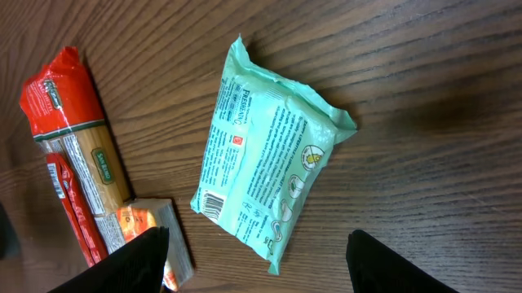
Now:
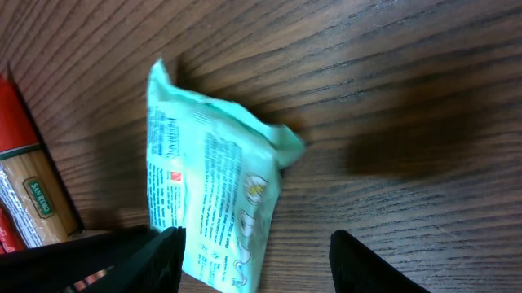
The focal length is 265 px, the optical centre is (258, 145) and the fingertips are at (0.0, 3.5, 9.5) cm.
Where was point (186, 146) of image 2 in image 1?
[254, 115]
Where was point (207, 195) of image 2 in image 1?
[262, 160]
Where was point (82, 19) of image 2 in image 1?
[156, 11]
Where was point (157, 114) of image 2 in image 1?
[231, 85]
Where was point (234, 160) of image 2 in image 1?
[296, 132]
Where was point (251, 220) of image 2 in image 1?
[302, 183]
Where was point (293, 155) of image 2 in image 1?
[348, 133]
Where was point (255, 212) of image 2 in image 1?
[307, 177]
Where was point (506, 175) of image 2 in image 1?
out of view
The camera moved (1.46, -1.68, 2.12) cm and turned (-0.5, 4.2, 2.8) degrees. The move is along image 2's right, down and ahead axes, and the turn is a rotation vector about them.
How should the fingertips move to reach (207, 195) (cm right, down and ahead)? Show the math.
Same point in image 1: (262, 160)
Lens distortion: small
Without the rotation = (262, 160) rotated by (0.5, -4.2, -2.8) degrees = (243, 158)
Parallax in y = 158 - 195 = -37 px
Pixels from centre = 158 - 145 = 13 px
Depth = (focal length * move down - pixels from centre * move ahead) / parallax = (265 * (-1.68) - 13 * 2.12) / (-37) = (-445.2 - 27.56) / (-37) = -472.76 / (-37) = 12.8 cm
Right of the camera = (x - centre x) * depth / focal length = (207 - 258) * 12.8 / 265 = -2.5 cm
Down from the camera = (y - centre y) * depth / focal length = (195 - 145) * 12.8 / 265 = 2.4 cm
From the fingertips = (right, down, depth) - fingertips = (-2.5, 2.4, 12.8) - (0.0, 3.5, 9.5) = (-2.5, -1.1, 3.3) cm
If I closed now, would that point be between the fingertips? no
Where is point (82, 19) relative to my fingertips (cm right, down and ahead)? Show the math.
Same point in image 1: (156, 11)
Lens distortion: small
Without the rotation = (156, 11) rotated by (0.5, -4.2, -2.8) degrees = (126, 9)
Parallax in x = 126 - 82 = 44 px
Pixels from centre = 126 - 258 = -132 px
Depth = (focal length * move right - pixels from centre * move ahead) / parallax = (265 * 1.46 - (-132) * 2.12) / 44 = (386.9 - (-279.84)) / 44 = 666.74 / 44 = 15.2 cm
Right of the camera = (x - centre x) * depth / focal length = (82 - 258) * 15.2 / 265 = -10.1 cm
Down from the camera = (y - centre y) * depth / focal length = (19 - 145) * 15.2 / 265 = -7.2 cm
From the fingertips = (right, down, depth) - fingertips = (-10.1, -7.2, 15.2) - (0.0, 3.5, 9.5) = (-10.1, -10.7, 5.7) cm
If I closed now, would that point be between the fingertips? no
